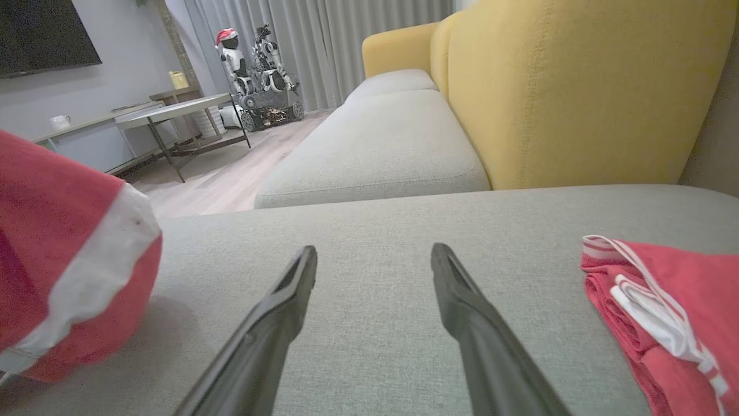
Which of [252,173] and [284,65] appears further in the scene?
[284,65]

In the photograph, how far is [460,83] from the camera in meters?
1.00

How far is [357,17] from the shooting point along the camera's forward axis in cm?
313.5

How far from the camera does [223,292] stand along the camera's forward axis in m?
0.31

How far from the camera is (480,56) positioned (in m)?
0.69

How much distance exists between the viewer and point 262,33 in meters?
3.01

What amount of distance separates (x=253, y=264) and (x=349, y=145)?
1.642 ft

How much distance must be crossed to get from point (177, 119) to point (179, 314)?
11.039 ft

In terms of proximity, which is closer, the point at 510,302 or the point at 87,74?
the point at 510,302

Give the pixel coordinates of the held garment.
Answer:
(57,260)

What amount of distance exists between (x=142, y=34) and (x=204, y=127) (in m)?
0.98

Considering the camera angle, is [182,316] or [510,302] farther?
[182,316]

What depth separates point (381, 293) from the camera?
27.2 cm

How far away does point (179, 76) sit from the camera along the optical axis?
2698 millimetres

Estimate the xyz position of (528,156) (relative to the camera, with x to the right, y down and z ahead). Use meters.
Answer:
(0.285, -0.134, 0.504)

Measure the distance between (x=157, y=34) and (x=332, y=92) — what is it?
1906mm

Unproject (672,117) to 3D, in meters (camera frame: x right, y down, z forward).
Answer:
(0.476, -0.179, 0.421)

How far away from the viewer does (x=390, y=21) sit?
10.222ft
